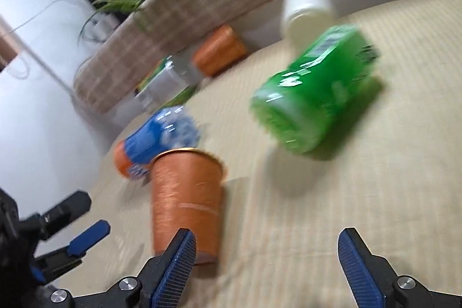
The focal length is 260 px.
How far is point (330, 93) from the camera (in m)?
0.19
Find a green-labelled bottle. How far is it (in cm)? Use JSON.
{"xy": [303, 98], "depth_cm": 17.9}
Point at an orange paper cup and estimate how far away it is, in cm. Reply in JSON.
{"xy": [187, 176], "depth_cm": 20.1}
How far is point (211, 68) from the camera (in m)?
0.40
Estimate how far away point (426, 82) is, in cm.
19.0
